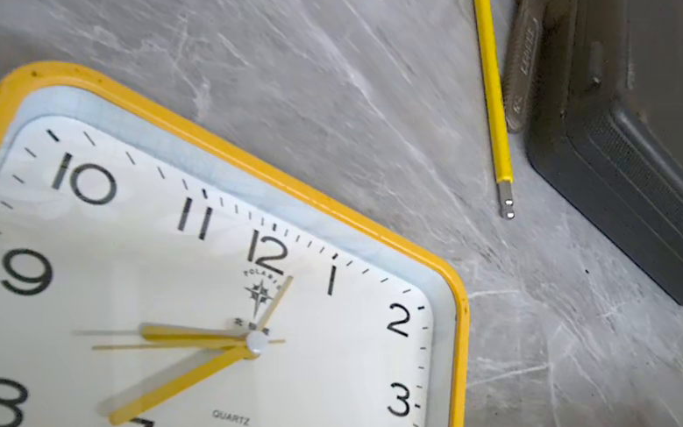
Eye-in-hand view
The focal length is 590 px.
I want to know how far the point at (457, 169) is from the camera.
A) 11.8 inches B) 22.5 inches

A)

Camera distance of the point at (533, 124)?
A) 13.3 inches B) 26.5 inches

A)

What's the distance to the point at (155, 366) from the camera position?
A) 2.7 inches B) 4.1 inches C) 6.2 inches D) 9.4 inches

C)

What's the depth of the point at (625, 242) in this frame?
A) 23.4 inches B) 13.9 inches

B)

